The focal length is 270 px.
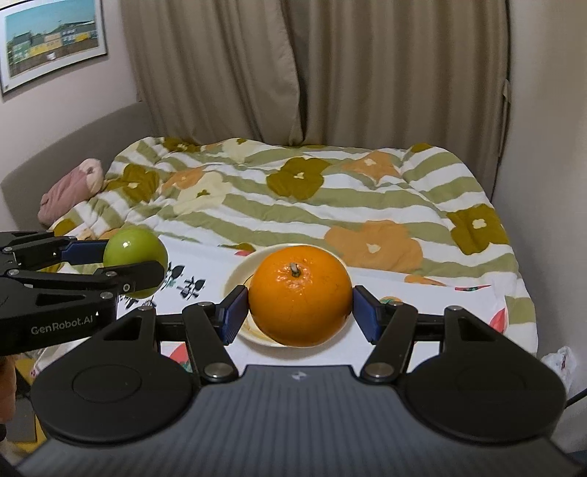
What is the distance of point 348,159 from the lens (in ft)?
3.949

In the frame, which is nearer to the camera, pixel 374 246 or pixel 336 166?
pixel 374 246

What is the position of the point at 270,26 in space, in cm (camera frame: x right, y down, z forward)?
(-12.1, -88.4, 96.6)

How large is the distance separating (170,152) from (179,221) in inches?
25.53

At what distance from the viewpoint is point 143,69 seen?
4.461 ft

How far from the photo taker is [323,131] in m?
1.345

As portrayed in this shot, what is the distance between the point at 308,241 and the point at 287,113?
719 mm

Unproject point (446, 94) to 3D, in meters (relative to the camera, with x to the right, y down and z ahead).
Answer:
(0.710, -0.628, 1.052)

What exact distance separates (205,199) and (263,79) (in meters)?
0.639

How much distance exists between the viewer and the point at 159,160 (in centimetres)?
132.5

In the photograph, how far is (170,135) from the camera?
1639mm

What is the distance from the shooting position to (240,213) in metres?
0.954

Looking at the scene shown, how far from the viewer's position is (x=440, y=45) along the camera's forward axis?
911mm

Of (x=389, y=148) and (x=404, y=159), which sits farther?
(x=389, y=148)

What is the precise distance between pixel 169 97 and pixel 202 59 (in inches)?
14.70

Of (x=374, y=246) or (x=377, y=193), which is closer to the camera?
(x=374, y=246)

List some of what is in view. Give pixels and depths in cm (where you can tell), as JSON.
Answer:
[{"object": "plate", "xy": [235, 279]}, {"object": "striped floral quilt", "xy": [294, 198], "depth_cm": 99.8}]

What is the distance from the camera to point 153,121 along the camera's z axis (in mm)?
1586
